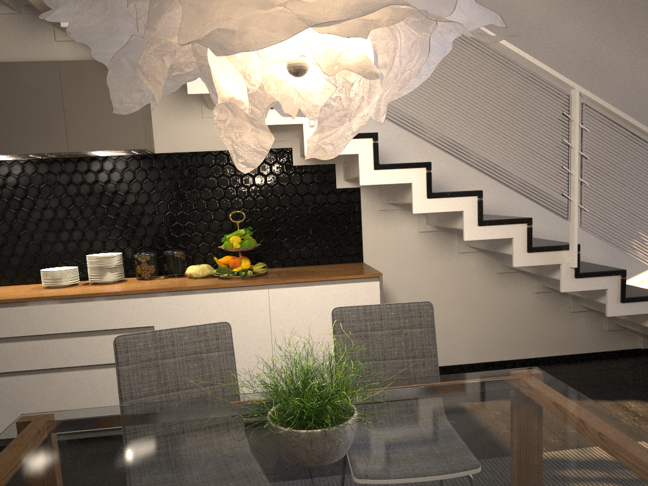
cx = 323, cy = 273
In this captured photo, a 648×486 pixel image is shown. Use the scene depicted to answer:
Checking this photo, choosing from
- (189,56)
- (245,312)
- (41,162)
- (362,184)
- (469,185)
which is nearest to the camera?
(189,56)

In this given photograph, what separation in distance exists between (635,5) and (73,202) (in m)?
4.18

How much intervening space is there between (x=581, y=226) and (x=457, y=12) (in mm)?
2369

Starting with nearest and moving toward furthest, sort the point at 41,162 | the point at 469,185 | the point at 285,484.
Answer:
the point at 285,484
the point at 41,162
the point at 469,185

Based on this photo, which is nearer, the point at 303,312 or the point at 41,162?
the point at 303,312

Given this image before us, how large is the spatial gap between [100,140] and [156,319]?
44.6 inches

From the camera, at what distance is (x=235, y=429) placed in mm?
1640

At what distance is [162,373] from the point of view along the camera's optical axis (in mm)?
2057

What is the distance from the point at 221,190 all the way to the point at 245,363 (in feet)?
3.99

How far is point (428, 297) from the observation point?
13.6 ft

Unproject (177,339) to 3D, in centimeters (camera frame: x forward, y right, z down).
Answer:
(209, -55, 24)

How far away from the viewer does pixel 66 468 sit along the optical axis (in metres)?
1.45

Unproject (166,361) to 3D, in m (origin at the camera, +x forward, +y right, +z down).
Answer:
(2.07, -0.58, 0.32)

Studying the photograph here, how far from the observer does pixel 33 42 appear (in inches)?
141

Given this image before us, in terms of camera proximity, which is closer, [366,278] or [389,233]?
[366,278]

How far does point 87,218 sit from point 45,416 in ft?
7.24

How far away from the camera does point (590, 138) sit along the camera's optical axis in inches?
123

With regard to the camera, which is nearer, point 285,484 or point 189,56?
point 285,484

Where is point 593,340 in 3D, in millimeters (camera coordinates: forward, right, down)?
(4349, 2090, 515)

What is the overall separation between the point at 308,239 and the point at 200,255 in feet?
2.47

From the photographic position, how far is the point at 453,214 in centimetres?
347

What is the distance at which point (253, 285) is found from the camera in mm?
3346

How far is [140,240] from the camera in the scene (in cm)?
381
